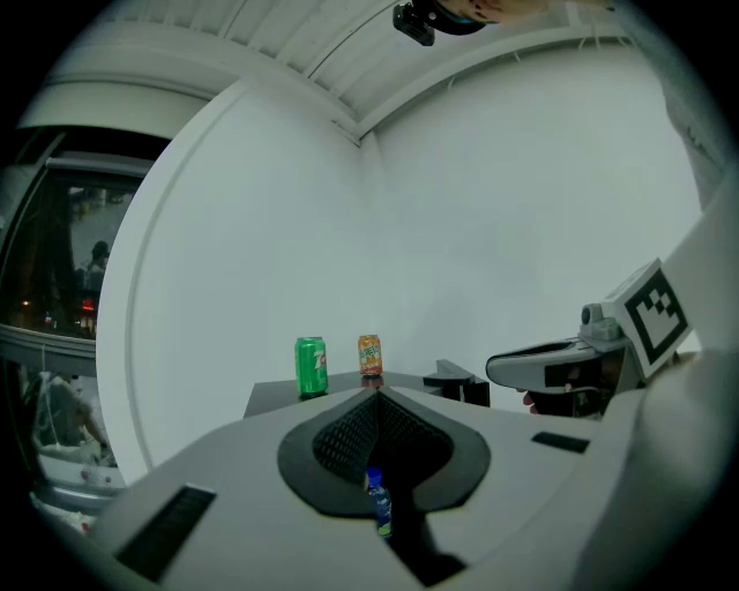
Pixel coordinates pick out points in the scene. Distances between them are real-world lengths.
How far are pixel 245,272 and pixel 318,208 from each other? approx. 18.1 in
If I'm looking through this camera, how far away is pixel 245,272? approx. 18.9 in
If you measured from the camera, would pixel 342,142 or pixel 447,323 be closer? pixel 447,323
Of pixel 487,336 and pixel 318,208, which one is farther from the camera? pixel 318,208
